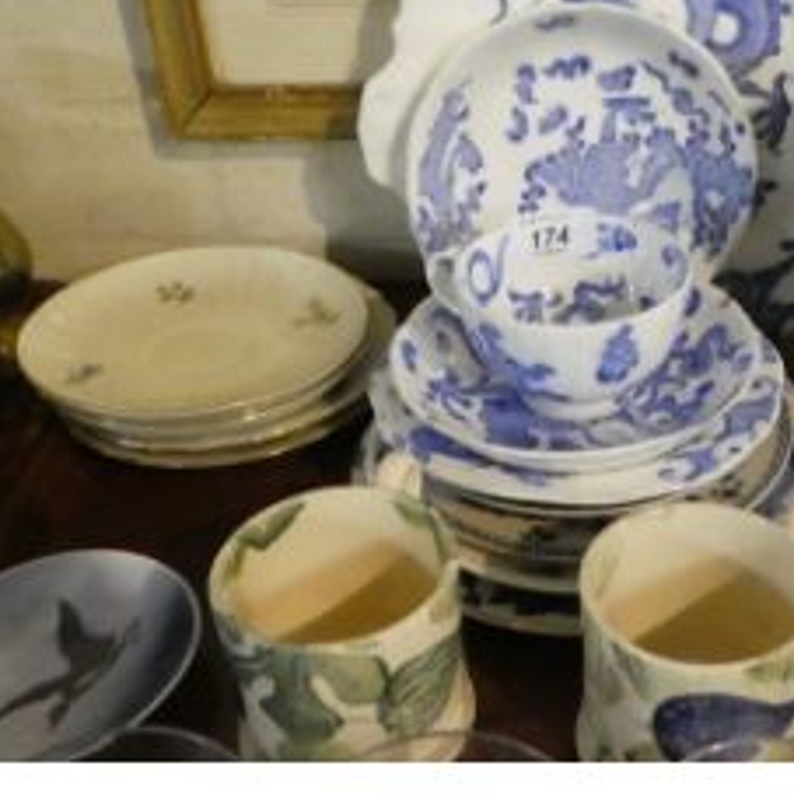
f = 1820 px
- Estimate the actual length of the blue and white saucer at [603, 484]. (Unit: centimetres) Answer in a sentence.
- At its longest, the blue and white saucer at [603, 484] measures roughly 13.8 cm.
